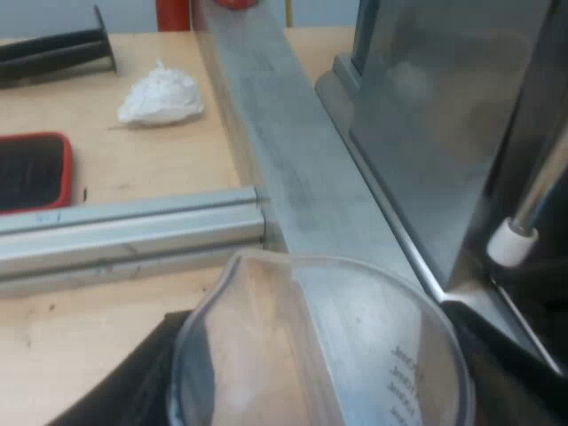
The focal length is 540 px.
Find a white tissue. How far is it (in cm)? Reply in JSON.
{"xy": [164, 98], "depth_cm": 35.1}
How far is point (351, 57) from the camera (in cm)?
32.5
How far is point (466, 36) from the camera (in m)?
0.195
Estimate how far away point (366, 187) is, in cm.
26.6
